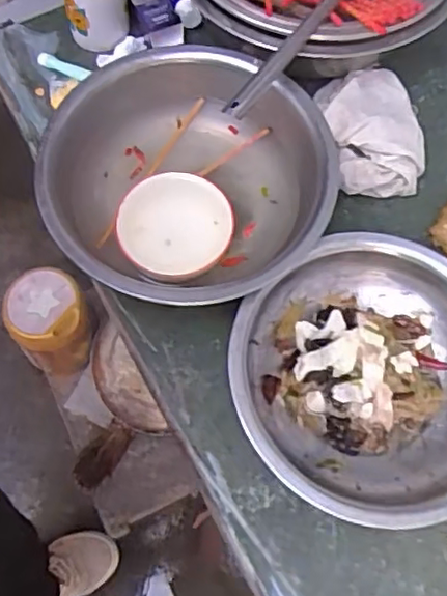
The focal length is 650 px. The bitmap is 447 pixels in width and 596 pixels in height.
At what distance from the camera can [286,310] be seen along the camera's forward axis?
2.317ft

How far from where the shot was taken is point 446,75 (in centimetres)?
84.7

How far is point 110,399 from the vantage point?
1090 millimetres

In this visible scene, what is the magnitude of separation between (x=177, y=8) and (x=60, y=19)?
0.567 ft

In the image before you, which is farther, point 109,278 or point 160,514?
point 160,514

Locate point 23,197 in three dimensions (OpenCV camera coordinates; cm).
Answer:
(-49.0, -24.6, 154.4)

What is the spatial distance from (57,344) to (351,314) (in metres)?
0.52

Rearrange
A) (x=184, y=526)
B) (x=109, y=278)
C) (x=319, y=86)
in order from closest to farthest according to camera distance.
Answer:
1. (x=109, y=278)
2. (x=319, y=86)
3. (x=184, y=526)

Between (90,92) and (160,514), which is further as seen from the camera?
(160,514)

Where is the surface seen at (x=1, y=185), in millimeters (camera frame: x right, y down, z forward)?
(-549, -278, 1553)

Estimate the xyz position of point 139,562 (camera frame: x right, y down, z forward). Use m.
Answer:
(-0.160, 0.488, 1.290)

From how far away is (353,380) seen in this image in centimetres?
69.2

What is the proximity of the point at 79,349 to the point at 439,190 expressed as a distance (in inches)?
25.19

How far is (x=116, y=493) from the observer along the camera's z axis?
111.6 cm

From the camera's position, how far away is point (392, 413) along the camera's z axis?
0.68m

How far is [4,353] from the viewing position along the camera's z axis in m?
1.37

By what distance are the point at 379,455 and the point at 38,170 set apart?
0.46 m

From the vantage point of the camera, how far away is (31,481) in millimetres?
1285

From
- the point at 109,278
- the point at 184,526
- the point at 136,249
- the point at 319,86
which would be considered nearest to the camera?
the point at 109,278

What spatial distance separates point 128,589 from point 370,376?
797mm

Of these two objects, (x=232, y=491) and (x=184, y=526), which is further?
(x=184, y=526)

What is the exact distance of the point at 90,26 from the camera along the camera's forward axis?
0.84 metres

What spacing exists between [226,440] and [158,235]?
0.23 metres
